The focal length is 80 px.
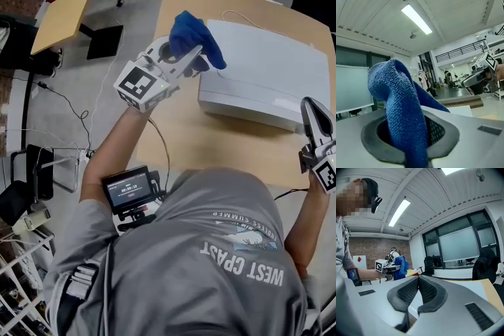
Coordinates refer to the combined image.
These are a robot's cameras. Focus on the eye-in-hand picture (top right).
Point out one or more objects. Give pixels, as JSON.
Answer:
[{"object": "cloth", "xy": [402, 111]}]

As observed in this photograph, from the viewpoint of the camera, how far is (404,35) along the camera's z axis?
237.0 centimetres

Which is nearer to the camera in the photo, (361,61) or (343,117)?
(343,117)

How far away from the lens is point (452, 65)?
7544 millimetres

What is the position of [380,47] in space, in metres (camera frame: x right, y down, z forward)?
(-1.441, -1.290, 2.352)

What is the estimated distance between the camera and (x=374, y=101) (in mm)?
2316

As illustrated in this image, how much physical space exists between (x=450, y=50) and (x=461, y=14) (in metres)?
5.549

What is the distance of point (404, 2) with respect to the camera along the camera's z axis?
1.073 meters

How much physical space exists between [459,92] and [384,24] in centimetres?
472.6

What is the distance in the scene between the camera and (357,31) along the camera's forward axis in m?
1.402

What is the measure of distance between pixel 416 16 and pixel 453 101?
326.9cm

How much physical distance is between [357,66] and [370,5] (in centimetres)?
186.0

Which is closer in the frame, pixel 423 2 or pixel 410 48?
pixel 423 2

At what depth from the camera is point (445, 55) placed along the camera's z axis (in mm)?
7265

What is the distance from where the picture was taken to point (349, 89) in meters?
1.702

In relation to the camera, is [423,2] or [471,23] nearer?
[423,2]

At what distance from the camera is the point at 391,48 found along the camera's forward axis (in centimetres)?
280.8

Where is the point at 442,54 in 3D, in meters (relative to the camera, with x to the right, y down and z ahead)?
(2.341, -2.966, 7.354)
